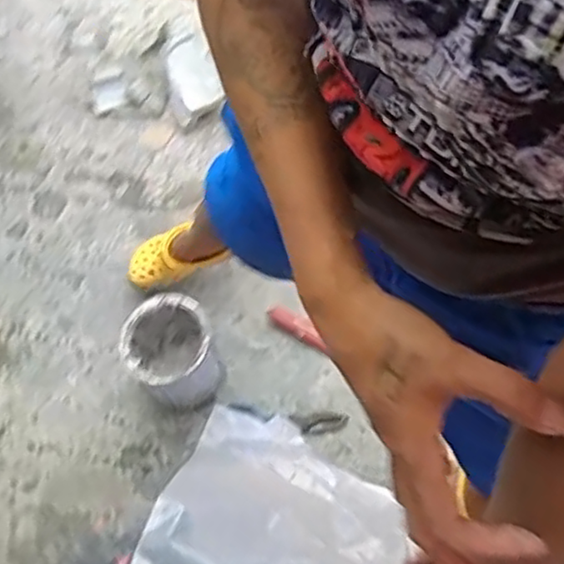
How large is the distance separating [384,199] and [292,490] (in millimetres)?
916

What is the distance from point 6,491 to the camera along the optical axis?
131.9cm

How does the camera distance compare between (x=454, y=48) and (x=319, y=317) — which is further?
(x=319, y=317)

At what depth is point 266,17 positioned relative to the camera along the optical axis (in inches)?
14.59

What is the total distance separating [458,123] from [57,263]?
139.1 centimetres

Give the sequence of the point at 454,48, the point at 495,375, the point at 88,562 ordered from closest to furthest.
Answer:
the point at 454,48
the point at 495,375
the point at 88,562

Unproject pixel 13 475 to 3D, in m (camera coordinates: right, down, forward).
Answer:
(-0.511, 0.360, 1.333)

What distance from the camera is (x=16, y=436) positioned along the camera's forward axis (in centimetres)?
136.2

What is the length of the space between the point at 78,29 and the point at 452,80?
5.983 ft

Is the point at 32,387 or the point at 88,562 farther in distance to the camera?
the point at 32,387

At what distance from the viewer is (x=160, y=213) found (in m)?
1.55

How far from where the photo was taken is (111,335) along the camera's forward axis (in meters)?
1.44

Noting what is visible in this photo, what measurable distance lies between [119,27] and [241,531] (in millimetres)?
1377

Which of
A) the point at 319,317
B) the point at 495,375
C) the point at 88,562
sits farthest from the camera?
the point at 88,562

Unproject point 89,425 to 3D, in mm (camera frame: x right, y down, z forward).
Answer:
(-381, 278, 1372)

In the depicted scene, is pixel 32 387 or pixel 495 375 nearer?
pixel 495 375

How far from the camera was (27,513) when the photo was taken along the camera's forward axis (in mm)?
1305

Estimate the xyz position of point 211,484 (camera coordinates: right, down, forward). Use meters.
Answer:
(-0.117, 0.331, 1.170)

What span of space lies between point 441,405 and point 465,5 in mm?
204

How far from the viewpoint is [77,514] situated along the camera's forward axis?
1314 mm

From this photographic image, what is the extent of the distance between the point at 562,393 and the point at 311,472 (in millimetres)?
1002

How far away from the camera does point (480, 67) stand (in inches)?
8.14

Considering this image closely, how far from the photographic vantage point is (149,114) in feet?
5.49
